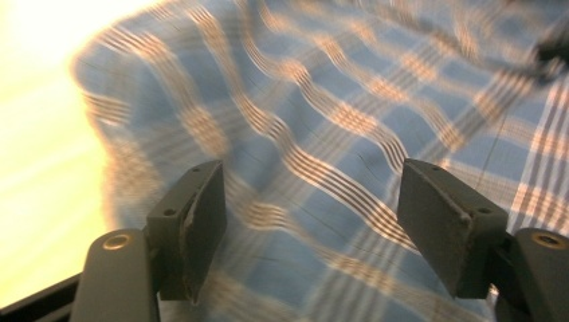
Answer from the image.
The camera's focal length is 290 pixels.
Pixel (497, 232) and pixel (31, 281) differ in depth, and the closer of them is pixel (497, 232).
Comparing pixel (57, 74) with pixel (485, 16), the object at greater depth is pixel (485, 16).
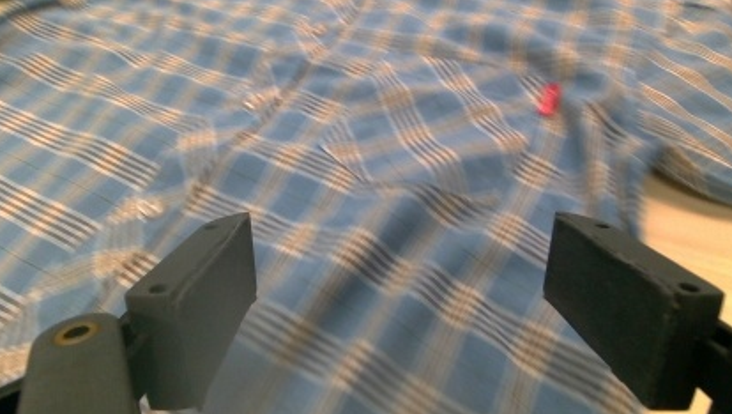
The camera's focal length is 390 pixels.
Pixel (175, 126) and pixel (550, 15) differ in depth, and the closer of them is pixel (175, 126).
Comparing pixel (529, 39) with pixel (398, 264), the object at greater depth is pixel (529, 39).
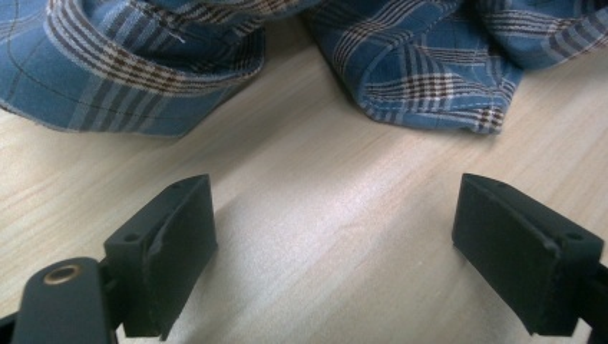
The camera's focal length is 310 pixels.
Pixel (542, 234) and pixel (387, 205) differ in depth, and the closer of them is pixel (542, 234).
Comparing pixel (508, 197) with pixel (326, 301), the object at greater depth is pixel (326, 301).
